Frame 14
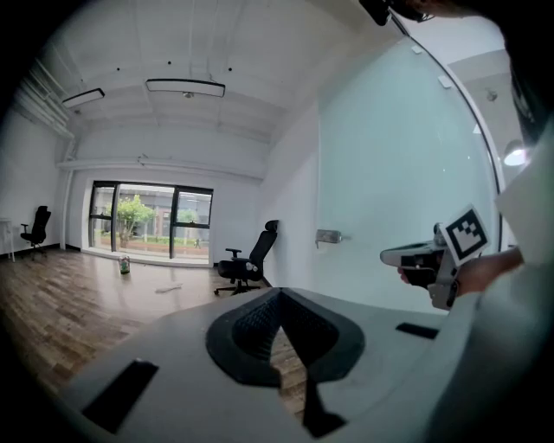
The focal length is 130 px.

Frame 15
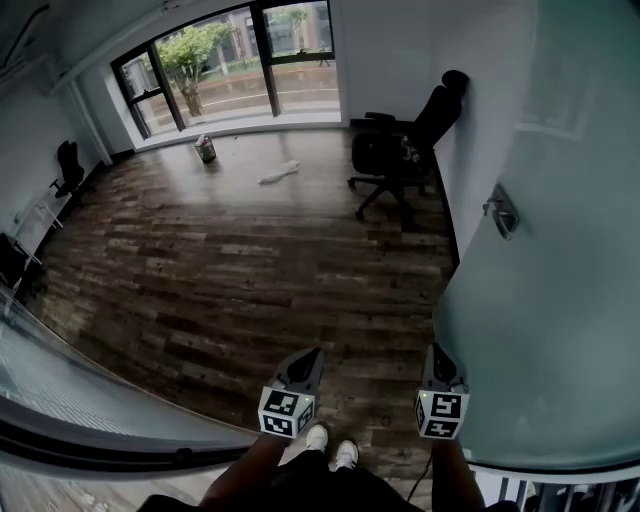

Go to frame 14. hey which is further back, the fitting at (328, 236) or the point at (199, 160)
the point at (199, 160)

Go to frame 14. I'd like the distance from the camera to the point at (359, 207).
0.60 meters

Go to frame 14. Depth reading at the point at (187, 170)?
2.12 meters

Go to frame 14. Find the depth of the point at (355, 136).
0.61 meters

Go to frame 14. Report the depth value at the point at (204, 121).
2.19 meters

